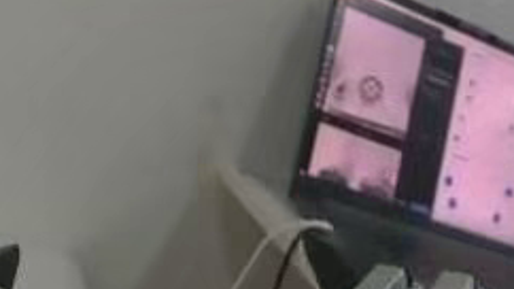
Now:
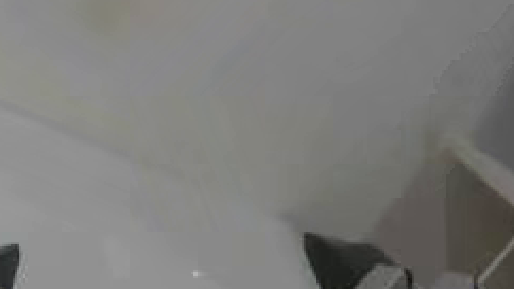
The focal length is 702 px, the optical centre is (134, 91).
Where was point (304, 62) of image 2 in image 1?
[72, 101]
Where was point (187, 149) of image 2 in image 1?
out of view
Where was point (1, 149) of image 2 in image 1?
out of view
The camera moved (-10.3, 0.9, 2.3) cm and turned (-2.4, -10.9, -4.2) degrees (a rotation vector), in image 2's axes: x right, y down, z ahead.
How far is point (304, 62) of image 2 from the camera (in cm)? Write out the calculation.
In image 1: (72, 101)
Lens distortion: small
Corrected for the turn = (72, 101) rotated by (2.4, 10.9, 4.2) degrees = (206, 72)
Disparity in x = 206 - 304 = -98 px
Pixels from centre = 206 - 134 = 72 px
Depth = (focal length * move right - pixels from centre * move ahead) / disparity = (702 * (-10.3) - 72 * 2.3) / (-98) = (-7230.6 - 165.6) / (-98) = -7396.2 / (-98) = 75.5 cm
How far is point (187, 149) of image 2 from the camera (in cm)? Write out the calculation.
In image 1: out of view, so can't triangulate
Estimated depth ≈ 76.2 cm
